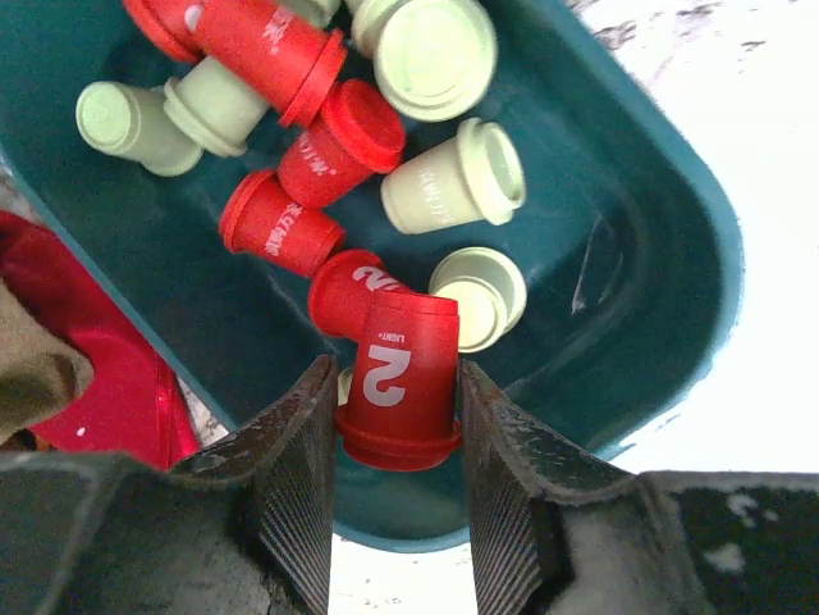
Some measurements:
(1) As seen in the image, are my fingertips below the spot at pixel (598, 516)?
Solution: no
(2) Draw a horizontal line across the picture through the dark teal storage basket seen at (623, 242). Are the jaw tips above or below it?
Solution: below
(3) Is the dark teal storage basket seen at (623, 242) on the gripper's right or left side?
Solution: right
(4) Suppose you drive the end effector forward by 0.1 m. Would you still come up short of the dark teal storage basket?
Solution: no
